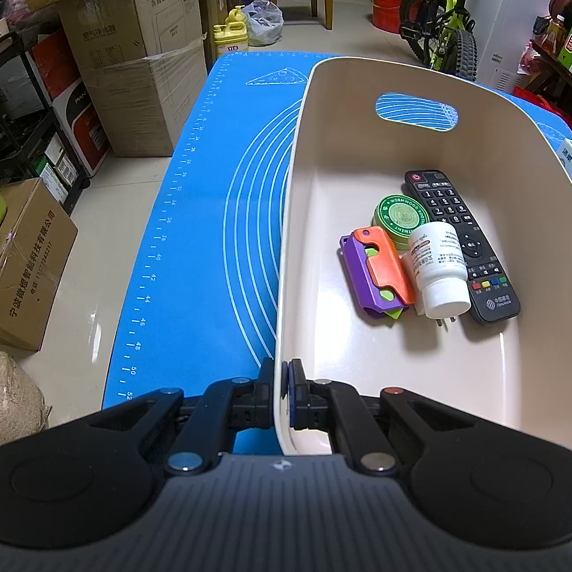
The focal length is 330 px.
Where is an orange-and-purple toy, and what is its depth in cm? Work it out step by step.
Location: (381, 283)
Endpoints: (356, 230), (396, 318)
Size in the image = √((396 - 356)² + (318 - 230)²) = 97 px
Physical size ≈ 7.3 cm
Distance = focal length × physical size / size in the image = 330 × 7.3 / 97 = 24.8 cm
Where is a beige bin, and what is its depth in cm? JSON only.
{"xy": [547, 372], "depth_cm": 17.5}
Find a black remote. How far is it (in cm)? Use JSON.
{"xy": [493, 298], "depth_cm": 21.9}
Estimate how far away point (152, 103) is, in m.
0.764
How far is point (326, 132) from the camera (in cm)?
26.8
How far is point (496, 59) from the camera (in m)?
0.958
